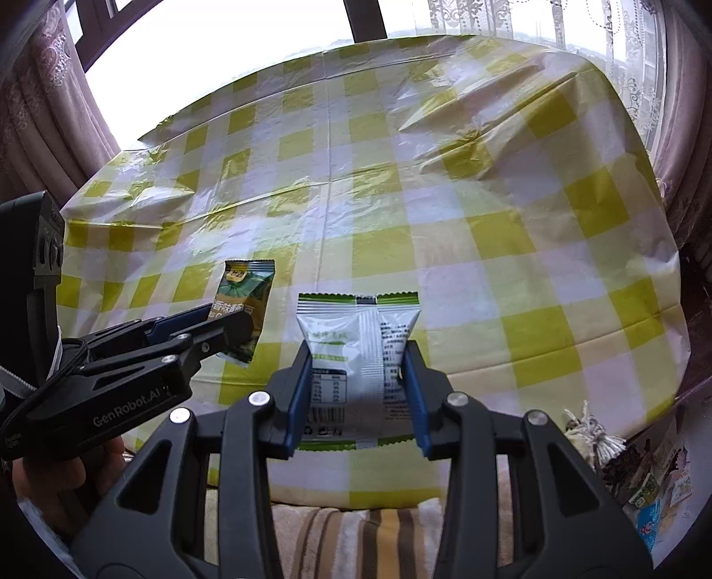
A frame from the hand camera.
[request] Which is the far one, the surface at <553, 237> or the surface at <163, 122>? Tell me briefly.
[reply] The surface at <163, 122> is the farther one.
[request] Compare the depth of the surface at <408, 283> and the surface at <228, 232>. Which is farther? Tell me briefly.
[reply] The surface at <228, 232> is further.
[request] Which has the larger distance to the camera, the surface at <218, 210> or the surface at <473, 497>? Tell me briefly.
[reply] The surface at <218, 210> lies farther out.
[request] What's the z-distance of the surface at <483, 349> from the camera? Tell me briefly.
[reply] 0.171 m.
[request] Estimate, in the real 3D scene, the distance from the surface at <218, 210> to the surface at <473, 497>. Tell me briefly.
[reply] Best guess: 0.423 m.
